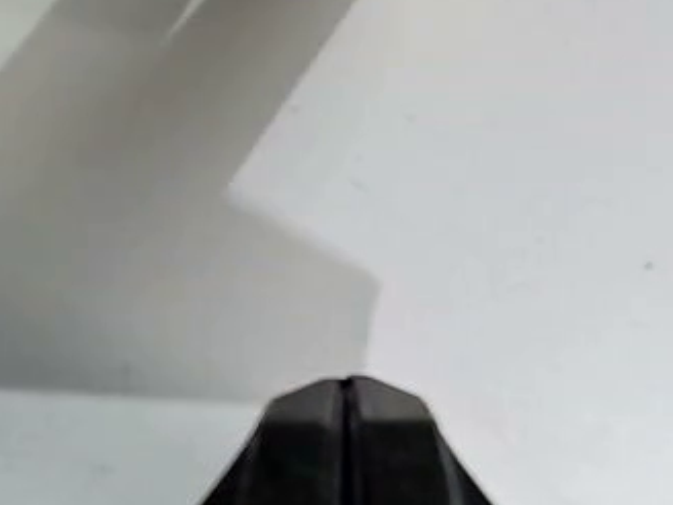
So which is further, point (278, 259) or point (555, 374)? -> point (278, 259)
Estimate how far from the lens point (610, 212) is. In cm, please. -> 12.0 cm
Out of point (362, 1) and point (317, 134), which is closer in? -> point (317, 134)
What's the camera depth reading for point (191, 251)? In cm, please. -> 12.8 cm
